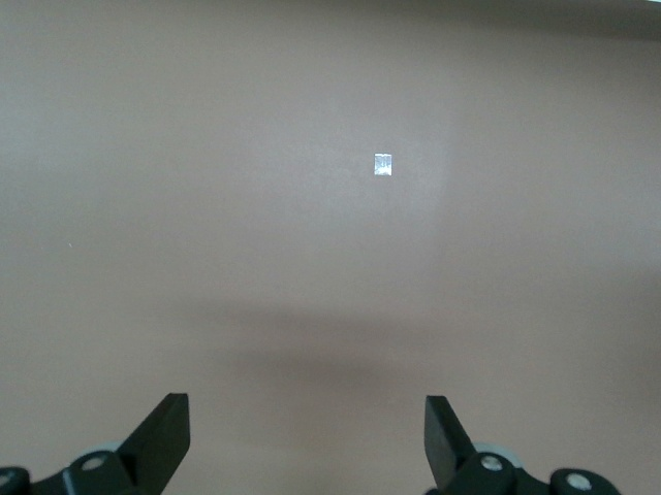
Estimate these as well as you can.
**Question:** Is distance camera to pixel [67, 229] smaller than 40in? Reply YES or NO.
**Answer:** YES

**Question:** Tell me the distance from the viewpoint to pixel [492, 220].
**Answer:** 22.9in

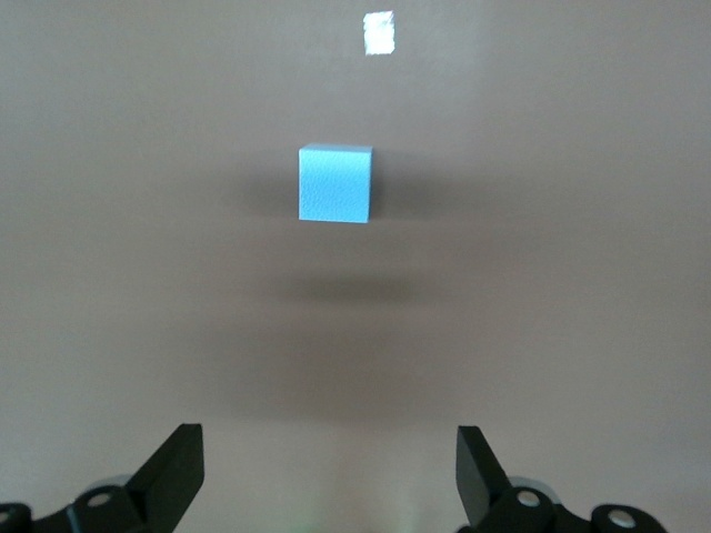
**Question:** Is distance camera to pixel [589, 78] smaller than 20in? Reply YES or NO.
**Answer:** YES

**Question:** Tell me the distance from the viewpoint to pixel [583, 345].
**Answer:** 19.0in

